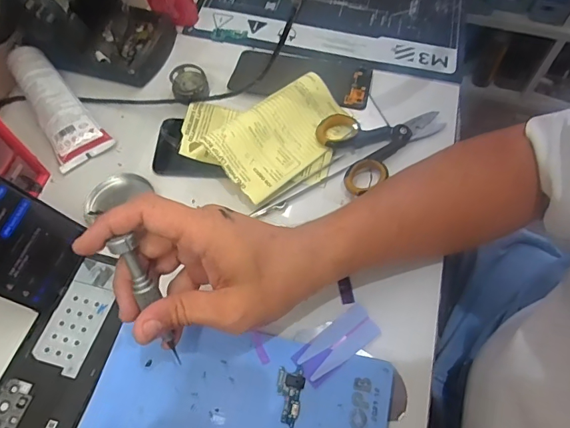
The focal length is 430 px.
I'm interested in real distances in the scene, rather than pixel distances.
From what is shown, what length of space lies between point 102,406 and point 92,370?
3.4 cm

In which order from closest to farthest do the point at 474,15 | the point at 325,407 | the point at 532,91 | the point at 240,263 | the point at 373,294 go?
the point at 240,263 < the point at 325,407 < the point at 373,294 < the point at 474,15 < the point at 532,91

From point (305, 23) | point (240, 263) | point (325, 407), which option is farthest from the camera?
point (305, 23)

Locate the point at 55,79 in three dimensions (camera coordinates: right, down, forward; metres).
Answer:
(-0.233, -0.138, 0.461)

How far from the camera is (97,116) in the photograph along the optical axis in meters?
0.473

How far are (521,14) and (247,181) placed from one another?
1281 mm

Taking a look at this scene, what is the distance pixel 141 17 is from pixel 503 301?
57.7 centimetres

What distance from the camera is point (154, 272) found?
1.015 ft

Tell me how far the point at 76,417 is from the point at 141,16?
0.433 metres

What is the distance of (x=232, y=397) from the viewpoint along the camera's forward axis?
33.2 cm

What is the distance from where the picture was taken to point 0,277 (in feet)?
1.128

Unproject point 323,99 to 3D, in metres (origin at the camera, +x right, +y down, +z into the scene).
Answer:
(0.042, -0.122, 0.456)

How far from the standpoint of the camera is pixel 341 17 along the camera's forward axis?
1.791 ft

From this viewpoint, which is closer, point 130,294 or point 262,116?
point 130,294

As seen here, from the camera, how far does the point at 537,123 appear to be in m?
0.356

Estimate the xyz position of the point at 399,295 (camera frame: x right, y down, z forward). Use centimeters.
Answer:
(10.2, 7.2, 37.5)

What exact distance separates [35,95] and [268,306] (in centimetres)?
34.6

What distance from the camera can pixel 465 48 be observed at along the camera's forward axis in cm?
133.8

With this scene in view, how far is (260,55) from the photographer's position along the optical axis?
0.517 m

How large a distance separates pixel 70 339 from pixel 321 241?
226 mm

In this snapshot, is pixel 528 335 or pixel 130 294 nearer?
pixel 130 294

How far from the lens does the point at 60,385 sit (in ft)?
1.144

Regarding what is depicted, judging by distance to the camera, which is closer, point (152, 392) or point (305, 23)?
point (152, 392)
